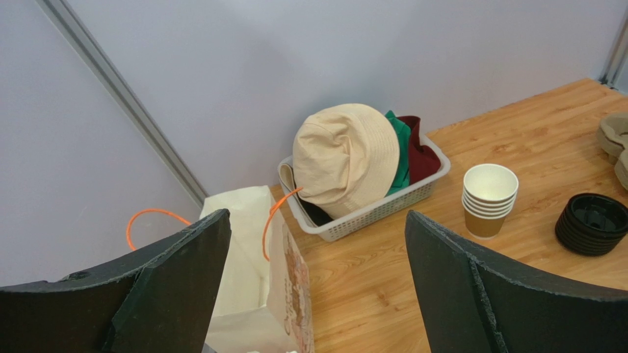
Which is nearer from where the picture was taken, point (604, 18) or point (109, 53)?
point (109, 53)

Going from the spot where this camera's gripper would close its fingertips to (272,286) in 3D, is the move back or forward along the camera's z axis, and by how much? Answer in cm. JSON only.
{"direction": "forward", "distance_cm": 25.5}

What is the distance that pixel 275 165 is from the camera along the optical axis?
2.896 ft

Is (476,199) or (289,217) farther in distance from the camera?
(289,217)

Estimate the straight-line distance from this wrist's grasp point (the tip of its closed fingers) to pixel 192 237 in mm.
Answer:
60

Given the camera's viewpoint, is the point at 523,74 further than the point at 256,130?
Yes

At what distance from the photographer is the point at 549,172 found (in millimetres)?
721

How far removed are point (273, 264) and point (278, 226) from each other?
95 mm

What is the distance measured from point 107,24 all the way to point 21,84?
0.205 meters

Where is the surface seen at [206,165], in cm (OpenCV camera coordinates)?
(-29.3, -3.6, 83.4)

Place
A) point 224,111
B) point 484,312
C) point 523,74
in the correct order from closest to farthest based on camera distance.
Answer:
point 484,312
point 224,111
point 523,74

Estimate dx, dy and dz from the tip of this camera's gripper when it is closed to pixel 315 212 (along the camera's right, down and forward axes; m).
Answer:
(-0.006, 0.057, 0.581)

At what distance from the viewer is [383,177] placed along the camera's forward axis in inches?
25.89

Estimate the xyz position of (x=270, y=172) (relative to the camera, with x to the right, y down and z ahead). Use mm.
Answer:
(-136, -19, 894)

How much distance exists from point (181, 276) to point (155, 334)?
18mm

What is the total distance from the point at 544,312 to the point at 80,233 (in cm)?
55.9

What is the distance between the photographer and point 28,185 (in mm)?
406

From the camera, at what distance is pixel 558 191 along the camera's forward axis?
0.681 meters

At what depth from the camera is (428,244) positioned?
0.116 meters

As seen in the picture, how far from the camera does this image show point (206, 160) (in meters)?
0.820

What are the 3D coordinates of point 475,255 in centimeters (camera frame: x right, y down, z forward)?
(4.5, 2.2, 9.1)

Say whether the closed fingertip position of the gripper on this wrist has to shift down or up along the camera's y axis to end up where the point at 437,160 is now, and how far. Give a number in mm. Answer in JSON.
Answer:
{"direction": "up", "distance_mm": 60}

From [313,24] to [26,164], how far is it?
21.24 inches

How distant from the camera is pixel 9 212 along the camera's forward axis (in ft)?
1.219

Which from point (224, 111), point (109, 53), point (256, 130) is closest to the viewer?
point (109, 53)

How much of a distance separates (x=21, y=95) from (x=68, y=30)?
7.42 inches

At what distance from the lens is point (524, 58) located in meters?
0.822
